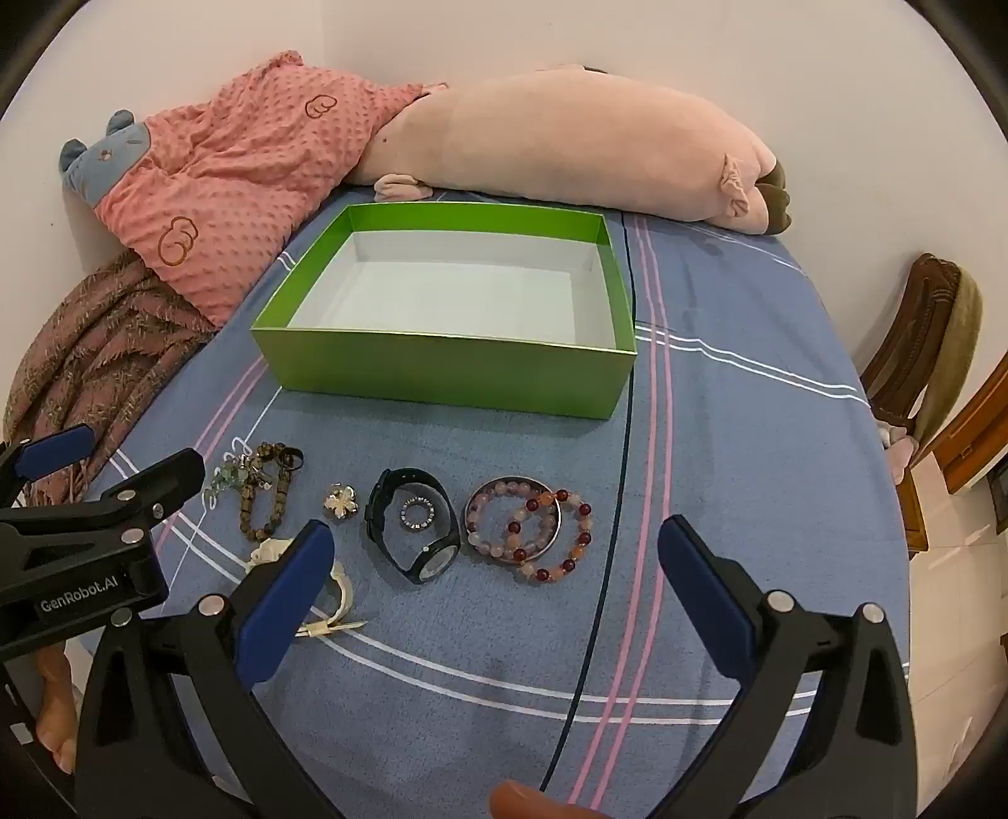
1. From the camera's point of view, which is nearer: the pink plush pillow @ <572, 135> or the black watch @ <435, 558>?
the black watch
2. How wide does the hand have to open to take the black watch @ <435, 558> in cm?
about 6.8 cm
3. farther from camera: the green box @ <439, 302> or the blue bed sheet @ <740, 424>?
the green box
